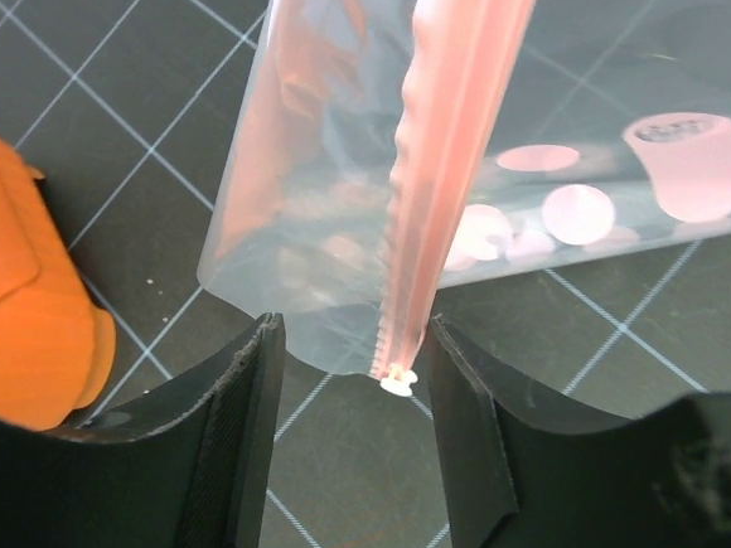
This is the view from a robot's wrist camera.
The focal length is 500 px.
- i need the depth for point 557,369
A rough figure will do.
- Looks like 28 centimetres.
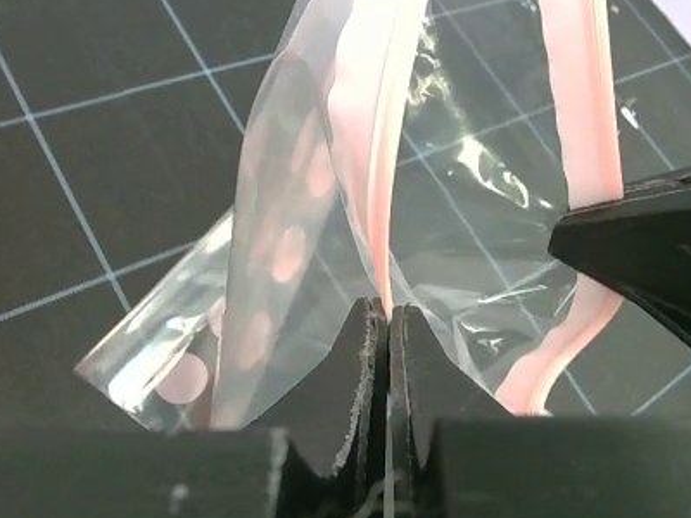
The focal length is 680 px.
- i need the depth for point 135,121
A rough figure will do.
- Looks like 41 centimetres.
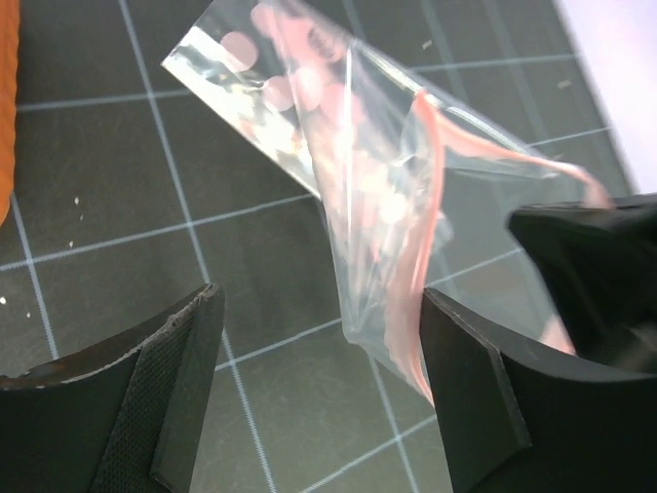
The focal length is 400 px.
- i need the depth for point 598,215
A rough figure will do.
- Looks like 15 centimetres.
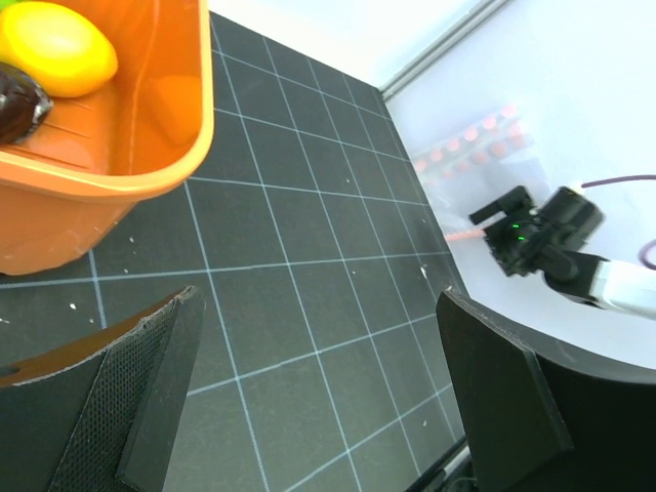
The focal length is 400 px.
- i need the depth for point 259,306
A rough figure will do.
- Looks like 43 centimetres.
